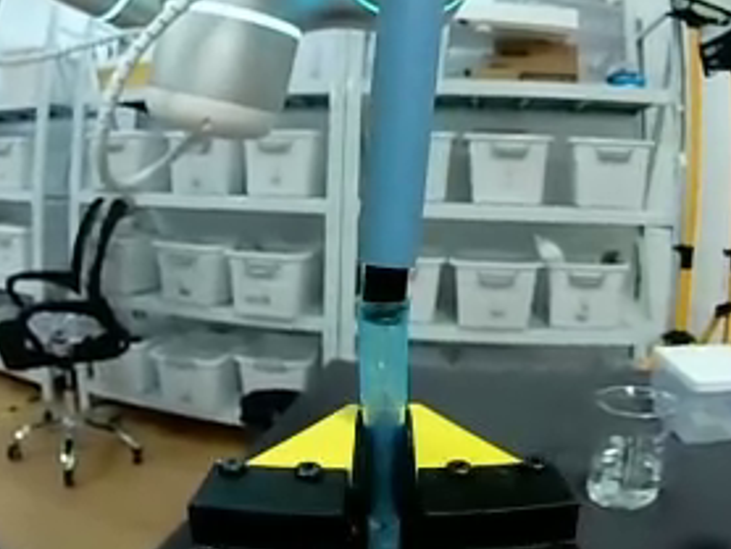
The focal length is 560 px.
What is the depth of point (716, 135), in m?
2.131
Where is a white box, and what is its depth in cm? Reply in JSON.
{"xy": [508, 161], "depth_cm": 180.6}
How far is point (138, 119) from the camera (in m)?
2.530
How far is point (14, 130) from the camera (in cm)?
252.9
